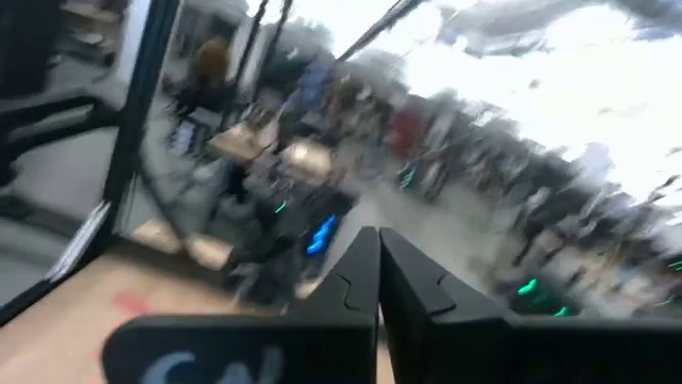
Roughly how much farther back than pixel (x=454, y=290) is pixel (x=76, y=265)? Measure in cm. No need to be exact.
approximately 57cm
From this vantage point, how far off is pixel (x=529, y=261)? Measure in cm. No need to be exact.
approximately 366cm
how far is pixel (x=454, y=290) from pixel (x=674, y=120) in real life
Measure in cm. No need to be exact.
approximately 445cm
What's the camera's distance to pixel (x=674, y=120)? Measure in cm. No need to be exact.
approximately 319cm
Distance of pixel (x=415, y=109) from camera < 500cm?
yes
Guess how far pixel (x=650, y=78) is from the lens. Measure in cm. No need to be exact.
approximately 320cm
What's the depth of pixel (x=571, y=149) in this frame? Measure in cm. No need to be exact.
approximately 365cm
